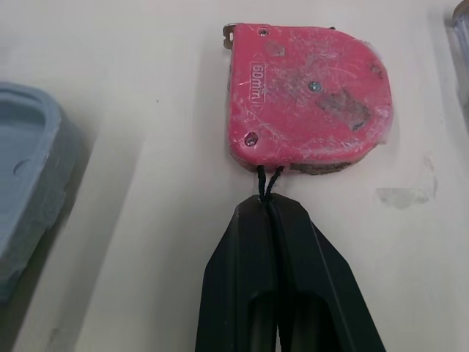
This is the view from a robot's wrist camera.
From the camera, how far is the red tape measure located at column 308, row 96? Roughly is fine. About 11 cm.
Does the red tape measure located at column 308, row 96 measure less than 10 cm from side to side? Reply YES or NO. YES
